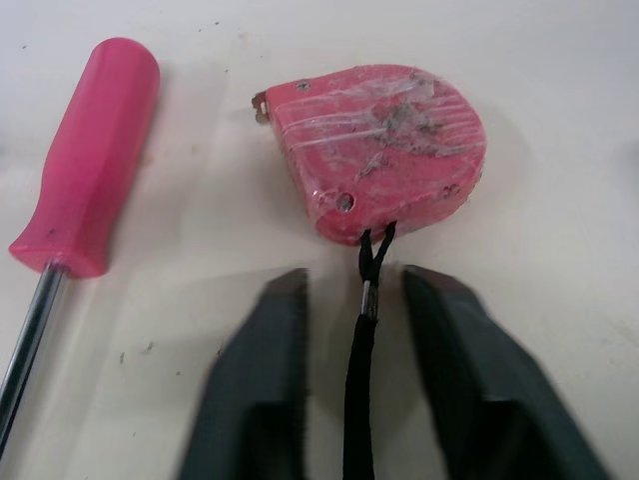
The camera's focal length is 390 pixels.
**Question:** I want to know how far the point at <586, 344> is from the camera. Report lengths in meters. Answer in JSON.
**Answer:** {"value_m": 0.096}

**Question:** Let me know the depth of the point at <511, 184>. Report lengths in meters. Answer in JSON.
**Answer:** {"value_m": 0.122}

**Question:** Looking at this photo, what's the depth of the point at <530, 335>, in meters? Answer in JSON.
**Answer:** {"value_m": 0.097}

